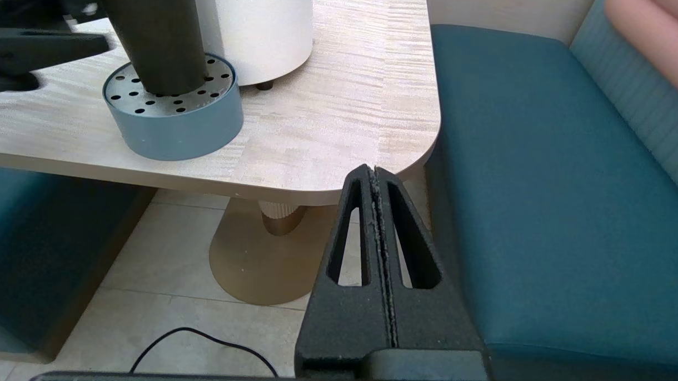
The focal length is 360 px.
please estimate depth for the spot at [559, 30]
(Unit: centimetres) roughly 134.6 centimetres
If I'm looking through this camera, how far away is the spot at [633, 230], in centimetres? roughly 69.2 centimetres
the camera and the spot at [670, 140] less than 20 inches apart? nope
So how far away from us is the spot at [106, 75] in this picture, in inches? roughly 17.1 inches
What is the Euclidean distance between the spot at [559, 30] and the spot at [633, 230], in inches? roughly 38.6 inches
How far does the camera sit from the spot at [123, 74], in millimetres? roughly 349 millimetres
